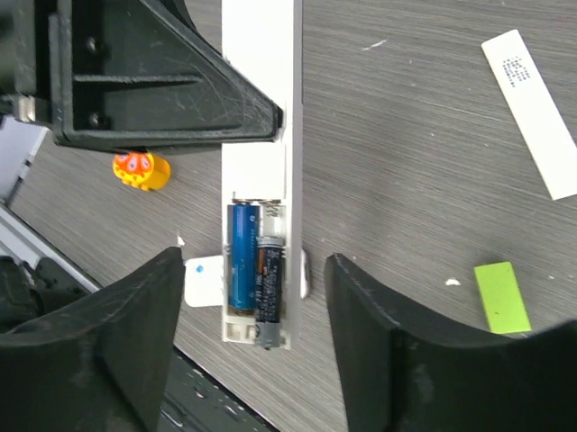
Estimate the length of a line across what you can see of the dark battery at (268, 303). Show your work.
Actual size: about 4.4 cm
Edges: (267, 348), (270, 237)
Size in the image = sqrt((270 - 267)^2 + (348 - 237)^2) = 111 px
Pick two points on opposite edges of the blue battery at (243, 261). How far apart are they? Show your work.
Actual size: about 4.3 cm
Edges: (243, 204), (243, 312)
Size in the image = 312 - 204 = 108 px
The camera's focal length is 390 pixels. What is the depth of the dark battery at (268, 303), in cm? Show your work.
Distance from the camera = focal length * actual size / size in the image = 390 * 4.4 / 111 = 15.5 cm
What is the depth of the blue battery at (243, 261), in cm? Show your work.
Distance from the camera = focal length * actual size / size in the image = 390 * 4.3 / 108 = 15.5 cm
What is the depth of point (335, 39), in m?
0.41
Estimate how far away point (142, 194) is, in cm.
48.4
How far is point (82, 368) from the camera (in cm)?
6.7
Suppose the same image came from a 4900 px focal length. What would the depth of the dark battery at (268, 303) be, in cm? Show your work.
Distance from the camera = focal length * actual size / size in the image = 4900 * 4.4 / 111 = 194.2 cm
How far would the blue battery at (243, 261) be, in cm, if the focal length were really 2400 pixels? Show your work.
Distance from the camera = focal length * actual size / size in the image = 2400 * 4.3 / 108 = 95.6 cm
